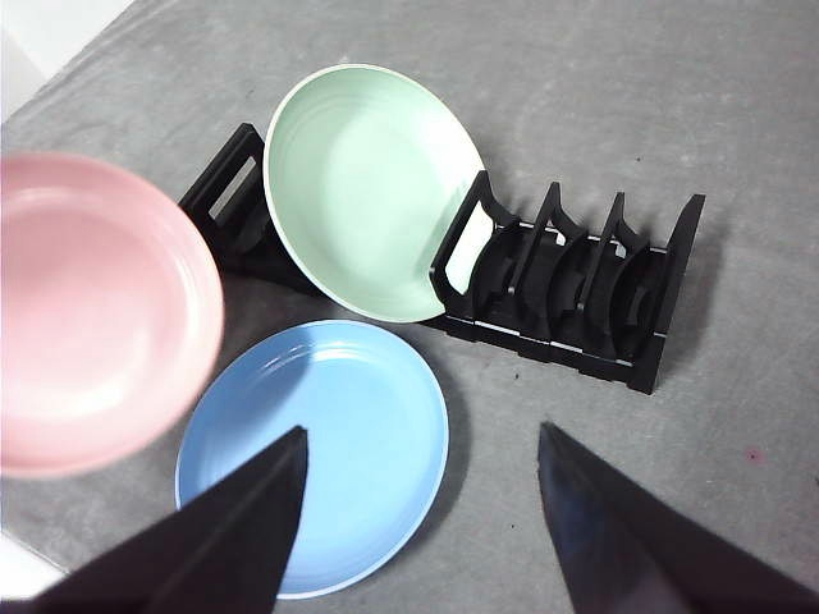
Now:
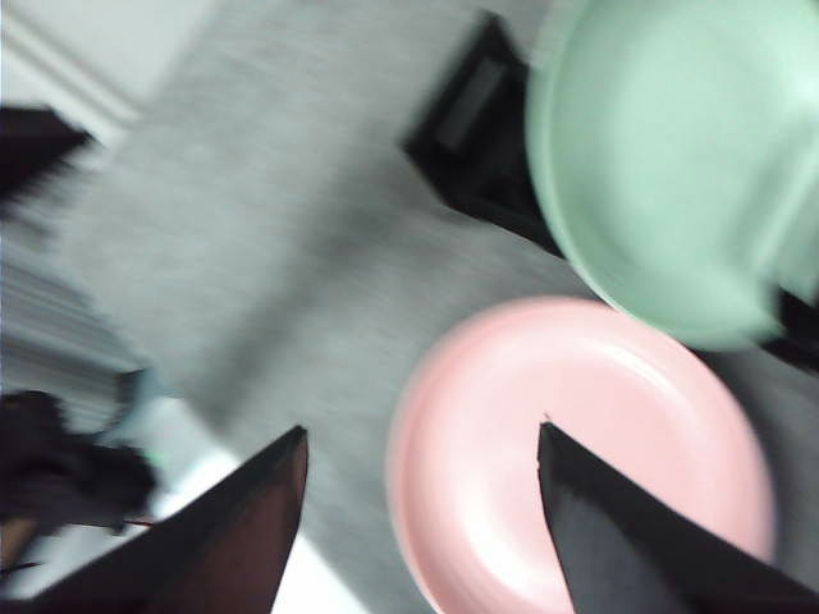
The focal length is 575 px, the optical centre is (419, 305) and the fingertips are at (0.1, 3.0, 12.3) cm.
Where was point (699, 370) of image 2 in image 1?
[405, 348]
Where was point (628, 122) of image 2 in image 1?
[338, 182]
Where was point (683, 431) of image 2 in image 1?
[401, 396]
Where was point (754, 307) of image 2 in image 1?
[433, 300]
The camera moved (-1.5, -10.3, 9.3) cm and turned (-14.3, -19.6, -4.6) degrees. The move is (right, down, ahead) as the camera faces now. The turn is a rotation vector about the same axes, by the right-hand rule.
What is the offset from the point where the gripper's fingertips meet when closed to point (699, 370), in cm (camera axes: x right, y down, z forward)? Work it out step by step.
In image 1: (405, 348)
Lens distortion: small
Corrected for the turn = (405, 348) rotated by (14.3, 19.6, 4.6) degrees = (613, 208)
Shift in y = 208 - 370 = -162 px
Pixels from centre = 208 - 305 = -97 px
Depth = (focal length × move down - pixels from centre × move ahead) / shift = (575 × (-10.3) - (-97) × 9.3) / (-162) = (-5922.5 - (-902.1)) / (-162) = -5020.4 / (-162) = 31.0 cm
Right of the camera ≈ 14.9 cm
Down from the camera ≈ 3.5 cm
From the fingertips = (right, down, depth) - fingertips = (14.9, 3.5, 31.0) - (0.1, 3.0, 12.3) = (14.8, 0.5, 18.7) cm
If I closed now, would that point be between the fingertips? no
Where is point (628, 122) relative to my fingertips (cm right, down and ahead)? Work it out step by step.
In image 1: (338, 182)
Lens distortion: small
Corrected for the turn = (338, 182) rotated by (14.3, 19.6, 4.6) degrees = (557, 17)
Shift in y = 17 - 122 = -105 px
Pixels from centre = 17 - 305 = -288 px
Depth = (focal length × move down - pixels from centre × move ahead) / shift = (575 × (-10.3) - (-288) × 9.3) / (-105) = (-5922.5 - (-2678.4)) / (-105) = -3244.1 / (-105) = 30.9 cm
Right of the camera = (x - centre x) × depth / focal length = (628 - 419) × 30.9 / 575 = 11.2 cm
Down from the camera = (y - centre y) × depth / focal length = (122 - 305) × 30.9 / 575 = -9.8 cm
From the fingertips = (right, down, depth) - fingertips = (11.2, -9.8, 30.9) - (0.1, 3.0, 12.3) = (11.1, -12.8, 18.6) cm
If I closed now, would that point be between the fingertips? no
